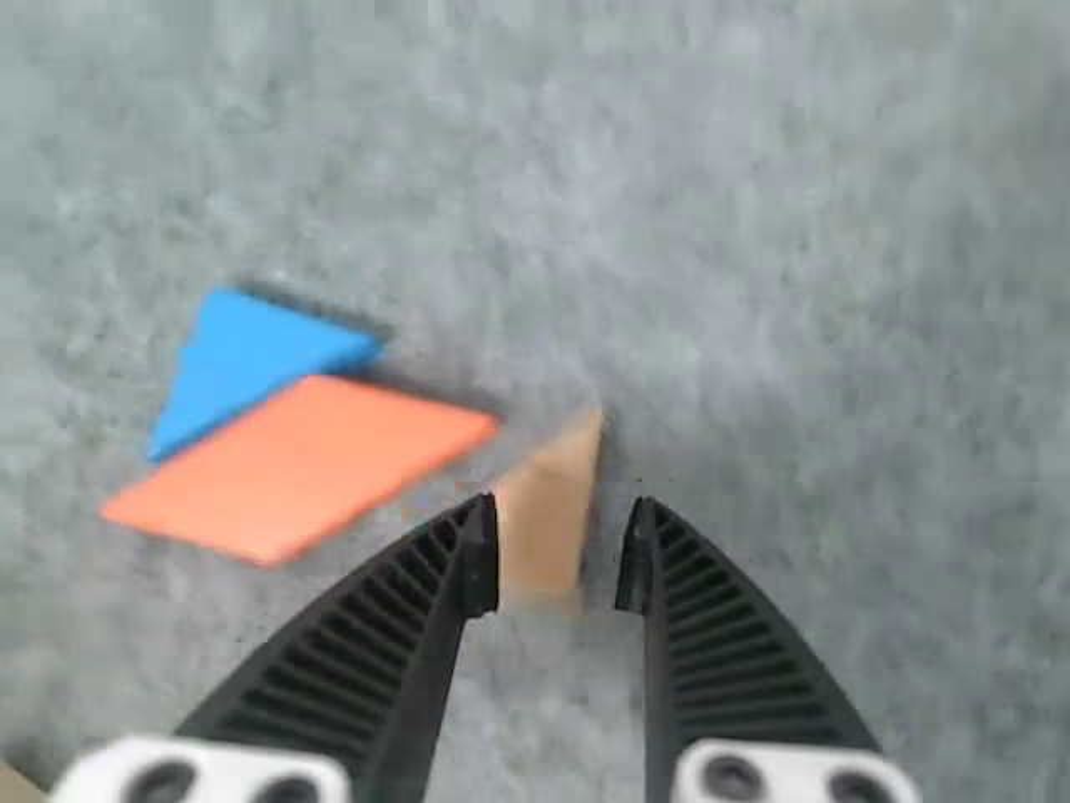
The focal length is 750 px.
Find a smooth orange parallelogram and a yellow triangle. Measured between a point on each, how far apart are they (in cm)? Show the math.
Smooth orange parallelogram: at (285, 475), depth: about 13.8 cm
Yellow triangle: at (544, 494), depth: about 13.7 cm
Gap in the image plane: about 4.8 cm
Depth gap = 13.8 - 13.7 = 0.1 cm
Distance = sqrt(gap in the image plane^2 + depth gap^2) = sqrt(4.8^2 + 0.1^2) = 4.8 cm
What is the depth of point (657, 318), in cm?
14.0
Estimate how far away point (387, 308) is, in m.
0.147
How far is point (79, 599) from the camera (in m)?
0.146
